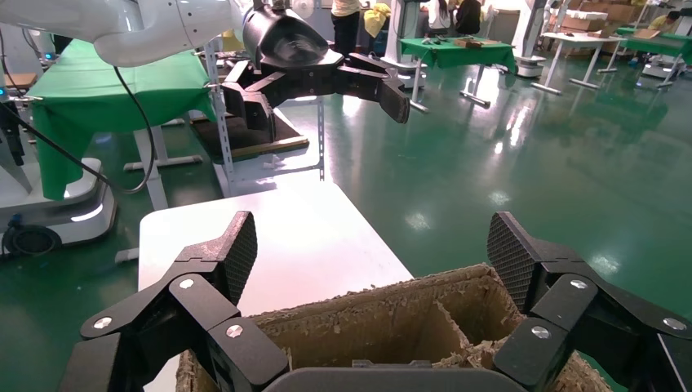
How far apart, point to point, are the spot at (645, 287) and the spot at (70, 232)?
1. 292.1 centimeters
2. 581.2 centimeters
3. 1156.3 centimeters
1. 292.1 centimeters
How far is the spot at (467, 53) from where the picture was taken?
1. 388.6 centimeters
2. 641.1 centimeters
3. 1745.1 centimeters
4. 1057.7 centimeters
1. 388.6 centimeters
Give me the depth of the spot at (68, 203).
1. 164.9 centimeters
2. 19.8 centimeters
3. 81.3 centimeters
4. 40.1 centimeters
1. 164.9 centimeters
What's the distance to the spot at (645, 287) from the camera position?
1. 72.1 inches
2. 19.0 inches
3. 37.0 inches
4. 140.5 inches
1. 72.1 inches
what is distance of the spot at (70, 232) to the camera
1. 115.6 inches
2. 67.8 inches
2. 67.8 inches
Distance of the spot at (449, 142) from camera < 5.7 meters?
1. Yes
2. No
1. Yes
